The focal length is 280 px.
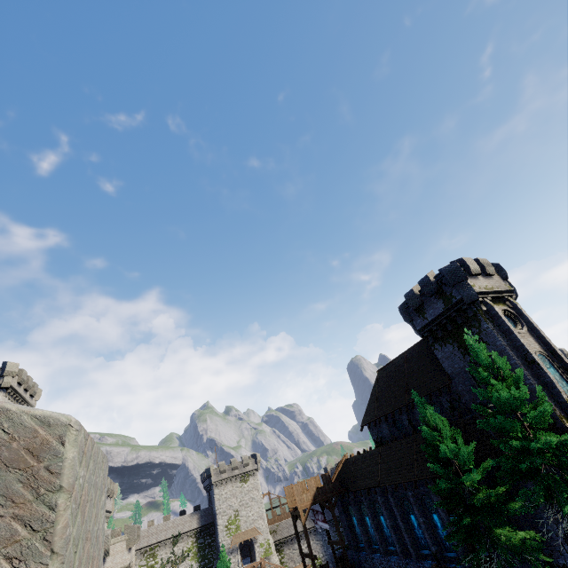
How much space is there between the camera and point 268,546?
55.2 metres

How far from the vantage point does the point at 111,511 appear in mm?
41906

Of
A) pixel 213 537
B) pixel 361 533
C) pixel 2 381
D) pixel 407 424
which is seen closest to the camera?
pixel 407 424

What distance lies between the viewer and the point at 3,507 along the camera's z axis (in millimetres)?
1314

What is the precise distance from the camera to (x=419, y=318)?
28078mm

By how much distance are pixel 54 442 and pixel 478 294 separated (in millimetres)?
28646

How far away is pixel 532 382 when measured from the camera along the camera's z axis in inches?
801

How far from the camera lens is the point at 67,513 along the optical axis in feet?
4.57

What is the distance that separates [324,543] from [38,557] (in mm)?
77783

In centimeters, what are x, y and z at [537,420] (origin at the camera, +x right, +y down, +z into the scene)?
(1358, 730, 1522)

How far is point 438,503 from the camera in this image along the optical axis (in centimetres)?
1856

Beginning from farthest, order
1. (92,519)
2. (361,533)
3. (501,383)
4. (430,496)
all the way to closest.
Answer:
(361,533) → (430,496) → (501,383) → (92,519)

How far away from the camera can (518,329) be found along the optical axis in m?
23.5

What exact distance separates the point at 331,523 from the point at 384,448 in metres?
43.6

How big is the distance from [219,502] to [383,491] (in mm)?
42212

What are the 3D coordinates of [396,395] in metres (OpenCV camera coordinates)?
(12.74, 12.64, 32.22)

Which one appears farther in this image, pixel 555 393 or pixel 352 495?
pixel 352 495

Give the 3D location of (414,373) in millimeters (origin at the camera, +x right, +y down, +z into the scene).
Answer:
(14135, 9697, 30875)

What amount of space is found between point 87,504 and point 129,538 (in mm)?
43656

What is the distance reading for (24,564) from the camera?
1.23m

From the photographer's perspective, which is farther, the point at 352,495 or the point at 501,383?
the point at 352,495

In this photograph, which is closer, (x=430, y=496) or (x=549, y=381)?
(x=549, y=381)

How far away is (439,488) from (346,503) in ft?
72.4
